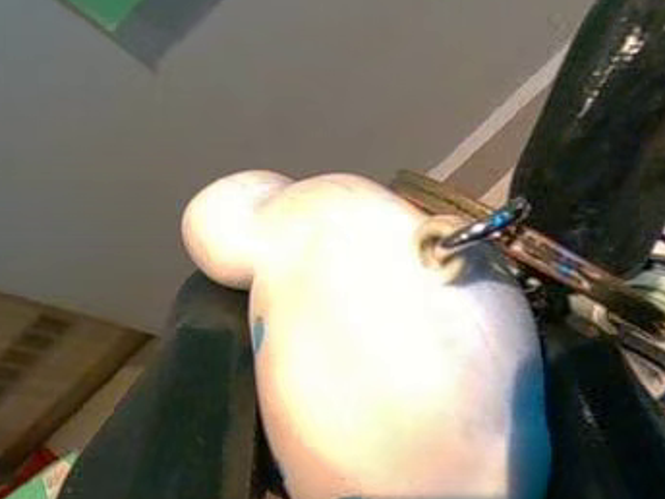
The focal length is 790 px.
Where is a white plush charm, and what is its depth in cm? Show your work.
Location: (385, 383)
Opposite edges: (271, 451), (540, 344)
Size in the image = sqrt((540 - 271)^2 + (451 - 344)^2) = 289 px
Real size: about 2.5 cm
Depth = focal length * real size / size in the image = 790 * 2.5 / 289 = 6.8 cm
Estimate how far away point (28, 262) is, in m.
0.769
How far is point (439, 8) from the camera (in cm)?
77.6
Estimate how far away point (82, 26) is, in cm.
60.3
